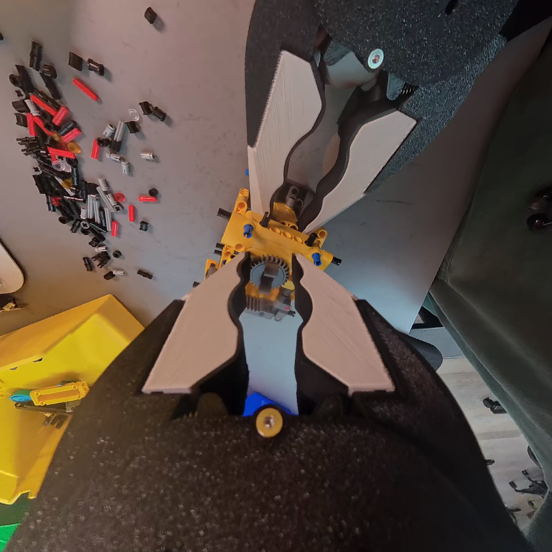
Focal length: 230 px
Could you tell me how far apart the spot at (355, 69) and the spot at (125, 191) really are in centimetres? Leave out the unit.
21.1
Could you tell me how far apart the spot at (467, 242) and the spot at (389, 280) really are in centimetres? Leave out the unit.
8.9
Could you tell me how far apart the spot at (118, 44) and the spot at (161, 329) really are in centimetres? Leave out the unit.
21.7
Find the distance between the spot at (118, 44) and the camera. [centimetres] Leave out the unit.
16.7
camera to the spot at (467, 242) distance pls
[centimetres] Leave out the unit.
25.0
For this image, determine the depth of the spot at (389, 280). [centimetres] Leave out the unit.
30.1
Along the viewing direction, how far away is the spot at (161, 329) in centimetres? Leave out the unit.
8.1
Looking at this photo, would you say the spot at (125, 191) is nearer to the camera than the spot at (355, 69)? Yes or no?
no
